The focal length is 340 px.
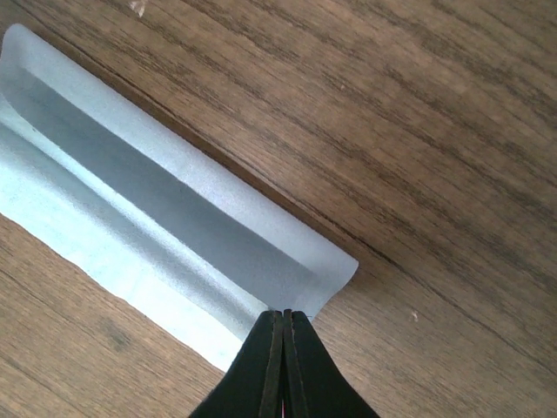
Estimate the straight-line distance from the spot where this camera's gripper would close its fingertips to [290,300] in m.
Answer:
0.022

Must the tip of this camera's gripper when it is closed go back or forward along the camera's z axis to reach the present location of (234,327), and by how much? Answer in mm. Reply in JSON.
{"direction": "forward", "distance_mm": 30}

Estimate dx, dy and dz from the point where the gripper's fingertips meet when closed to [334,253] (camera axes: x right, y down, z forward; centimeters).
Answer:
(1.7, -2.0, 1.6)

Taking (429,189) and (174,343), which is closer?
(429,189)

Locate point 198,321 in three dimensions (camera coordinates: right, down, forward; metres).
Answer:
(-0.029, 0.043, 0.128)

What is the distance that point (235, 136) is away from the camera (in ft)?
0.361

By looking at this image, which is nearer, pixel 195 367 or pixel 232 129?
pixel 232 129

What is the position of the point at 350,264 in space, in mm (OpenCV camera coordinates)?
(24, 18, 111)

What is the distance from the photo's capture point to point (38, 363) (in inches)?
5.88

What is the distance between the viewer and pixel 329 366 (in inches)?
2.51

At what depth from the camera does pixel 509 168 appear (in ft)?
0.320

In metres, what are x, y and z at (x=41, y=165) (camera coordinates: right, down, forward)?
(-0.087, -0.016, 0.124)

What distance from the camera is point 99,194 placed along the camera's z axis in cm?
12.2

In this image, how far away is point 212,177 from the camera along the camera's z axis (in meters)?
0.113

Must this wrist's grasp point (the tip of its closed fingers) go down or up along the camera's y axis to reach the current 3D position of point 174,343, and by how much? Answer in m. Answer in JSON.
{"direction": "down", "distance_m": 0.019}

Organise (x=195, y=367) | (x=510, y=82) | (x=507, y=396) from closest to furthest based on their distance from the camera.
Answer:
(x=510, y=82) < (x=507, y=396) < (x=195, y=367)

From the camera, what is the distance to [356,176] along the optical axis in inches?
4.17

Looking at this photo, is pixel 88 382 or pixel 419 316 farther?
pixel 88 382

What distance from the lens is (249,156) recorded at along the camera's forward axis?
0.111 meters

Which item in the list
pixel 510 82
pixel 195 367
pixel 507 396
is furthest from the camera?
pixel 195 367

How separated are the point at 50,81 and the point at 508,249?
15.8cm

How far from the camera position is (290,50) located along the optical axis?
101 millimetres

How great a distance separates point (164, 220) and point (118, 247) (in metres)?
0.023

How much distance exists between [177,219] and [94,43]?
0.064 meters

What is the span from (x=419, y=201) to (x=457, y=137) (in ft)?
0.070

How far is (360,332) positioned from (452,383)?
0.118 feet

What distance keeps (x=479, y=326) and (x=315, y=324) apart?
5.3cm
